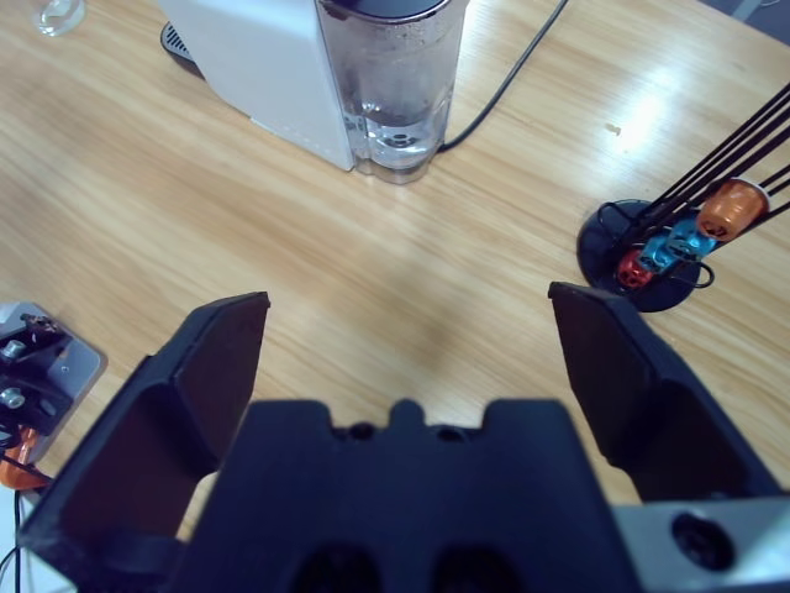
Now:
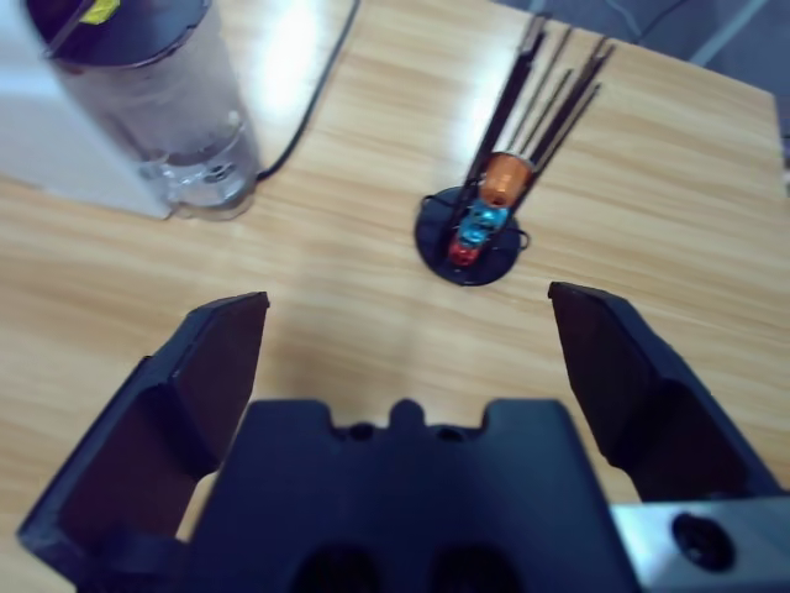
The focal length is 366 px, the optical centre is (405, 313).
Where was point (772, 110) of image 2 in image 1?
out of view
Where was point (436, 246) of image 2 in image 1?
[601, 258]
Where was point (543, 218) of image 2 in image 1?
[733, 259]
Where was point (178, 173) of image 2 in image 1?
[375, 131]
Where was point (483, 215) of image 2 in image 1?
[687, 241]
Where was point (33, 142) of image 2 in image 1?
[264, 75]
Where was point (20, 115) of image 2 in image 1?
[264, 47]
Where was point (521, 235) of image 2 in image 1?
[703, 270]
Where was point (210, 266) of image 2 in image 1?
[374, 223]
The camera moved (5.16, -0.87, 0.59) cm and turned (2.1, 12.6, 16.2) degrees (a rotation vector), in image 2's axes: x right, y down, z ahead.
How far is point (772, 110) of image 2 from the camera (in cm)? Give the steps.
Same point in image 1: out of view, so can't triangulate
Estimated depth ≈ 48.5 cm
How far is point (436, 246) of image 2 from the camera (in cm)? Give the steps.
Same point in image 1: (601, 258)
Lens distortion: small
Corrected for the turn = (601, 258) rotated by (-2.1, -12.6, -16.2) degrees = (488, 238)
Parallax in x = 488 - 436 = 52 px
Pixels from centre = 488 - 405 = 83 px
Depth = (focal length * move right - pixels from centre * move ahead) / parallax = (366 * 5.16 - 83 * 0.59) / 52 = (1888.56 - 48.97) / 52 = 1839.59 / 52 = 35.4 cm
